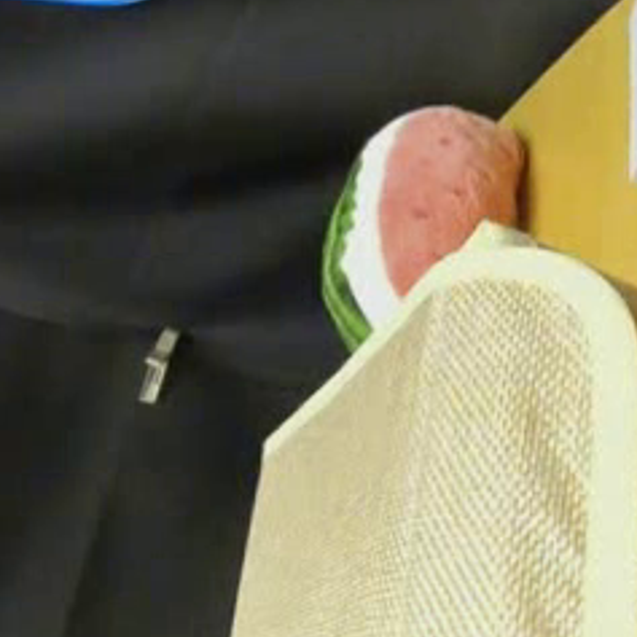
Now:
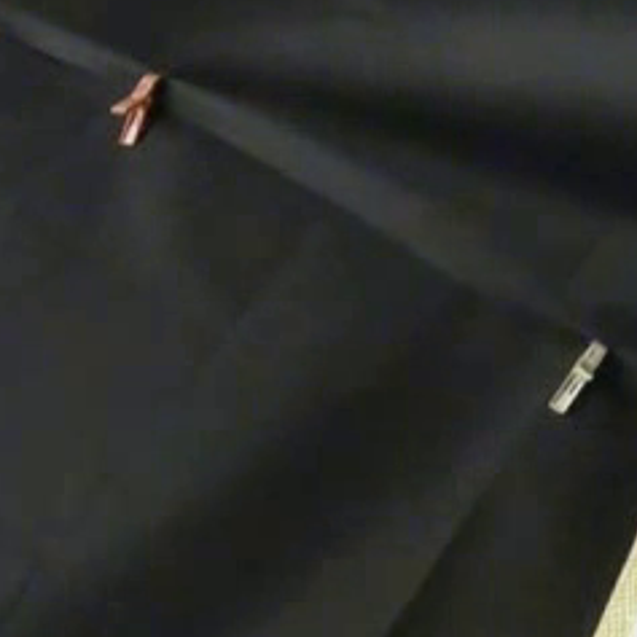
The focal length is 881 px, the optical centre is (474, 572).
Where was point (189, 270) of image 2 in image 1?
out of view
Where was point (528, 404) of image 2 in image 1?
[122, 404]
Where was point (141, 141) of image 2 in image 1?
out of view
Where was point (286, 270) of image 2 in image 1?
out of view
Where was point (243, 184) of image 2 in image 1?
out of view
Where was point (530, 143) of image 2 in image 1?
[32, 180]
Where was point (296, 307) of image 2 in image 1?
out of view
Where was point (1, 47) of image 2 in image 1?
out of view
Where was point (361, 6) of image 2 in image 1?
out of view
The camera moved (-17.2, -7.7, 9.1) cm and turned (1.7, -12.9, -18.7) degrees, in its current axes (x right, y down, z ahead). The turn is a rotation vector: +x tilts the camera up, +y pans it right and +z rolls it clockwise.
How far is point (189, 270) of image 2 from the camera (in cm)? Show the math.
In image 1: out of view, so can't triangulate
Depth: about 89.8 cm
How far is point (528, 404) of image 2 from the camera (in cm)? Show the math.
In image 1: (122, 404)
Lens distortion: too large to triangulate
Depth: about 94.6 cm
